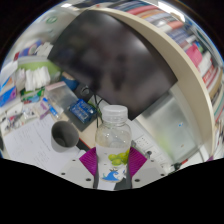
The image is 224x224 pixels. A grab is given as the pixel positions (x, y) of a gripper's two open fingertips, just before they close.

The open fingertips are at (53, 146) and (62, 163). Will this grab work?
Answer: No

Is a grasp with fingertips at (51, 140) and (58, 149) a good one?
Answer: No

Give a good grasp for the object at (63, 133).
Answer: [[63, 141], [73, 157]]

